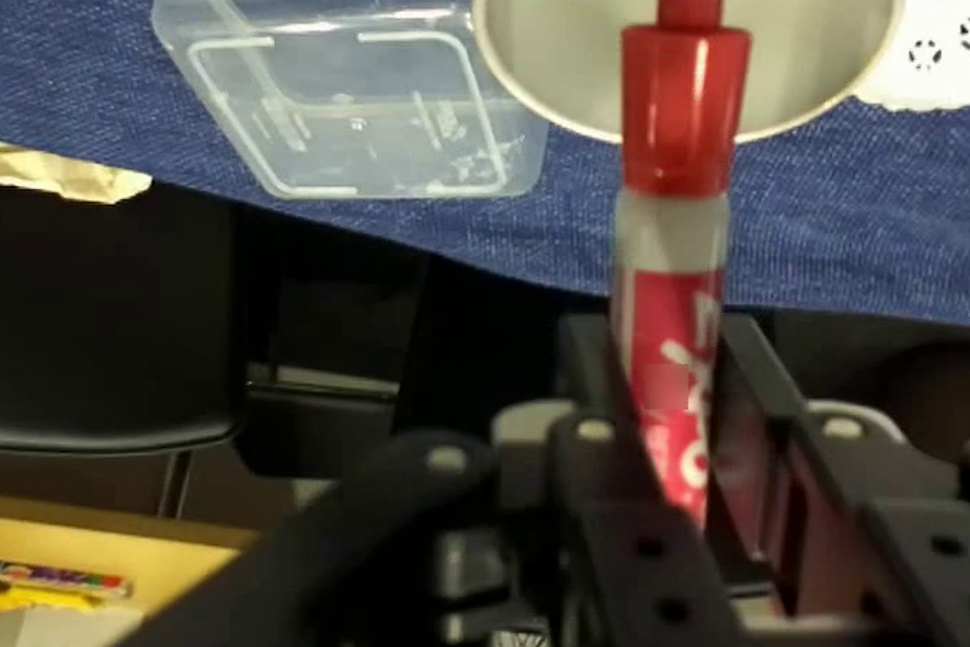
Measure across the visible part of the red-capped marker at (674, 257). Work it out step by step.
True size ≈ 1.6 cm
Opposite edges: (614, 252), (725, 262)
Apparent size = √((725 - 614)² + (262 - 252)²) = 111 px
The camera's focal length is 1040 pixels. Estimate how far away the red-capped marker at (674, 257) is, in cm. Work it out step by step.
Depth = focal length · true size / apparent size = 1040 · 1.6 / 111 = 15.0 cm
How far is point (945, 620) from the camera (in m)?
0.088
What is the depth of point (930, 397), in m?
2.279
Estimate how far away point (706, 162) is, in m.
0.153
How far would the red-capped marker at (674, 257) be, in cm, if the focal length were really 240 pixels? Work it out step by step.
Depth = focal length · true size / apparent size = 240 · 1.6 / 111 = 3.5 cm
